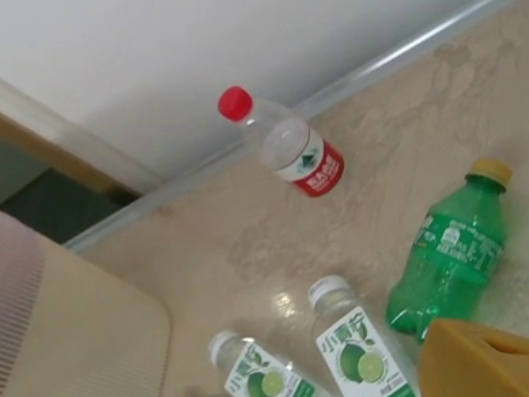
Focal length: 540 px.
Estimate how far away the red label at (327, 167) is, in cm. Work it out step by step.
Real size ≈ 5.6 cm
Edges: (306, 194), (339, 152)
Size in the image = sqrt((339 - 306)^2 + (194 - 152)^2) = 53 px
Depth = focal length * real size / size in the image = 540 * 5.6 / 53 = 57.1 cm
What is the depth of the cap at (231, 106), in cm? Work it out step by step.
Real size ≈ 3.2 cm
Edges: (223, 115), (247, 91)
Size in the image = sqrt((247 - 223)^2 + (115 - 91)^2) = 34 px
Depth = focal length * real size / size in the image = 540 * 3.2 / 34 = 50.8 cm
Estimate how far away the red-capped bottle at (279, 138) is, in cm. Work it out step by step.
Real size ≈ 5.9 cm
Edges: (259, 161), (299, 117)
Size in the image = sqrt((299 - 259)^2 + (161 - 117)^2) = 59 px
Depth = focal length * real size / size in the image = 540 * 5.9 / 59 = 54.0 cm
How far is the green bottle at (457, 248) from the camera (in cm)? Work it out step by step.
Real size ≈ 15.5 cm
Edges: (417, 336), (498, 161)
Size in the image = sqrt((498 - 417)^2 + (336 - 161)^2) = 193 px
Depth = focal length * real size / size in the image = 540 * 15.5 / 193 = 43.4 cm
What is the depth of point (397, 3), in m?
0.67
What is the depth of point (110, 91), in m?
0.81
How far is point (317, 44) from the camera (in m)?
0.72
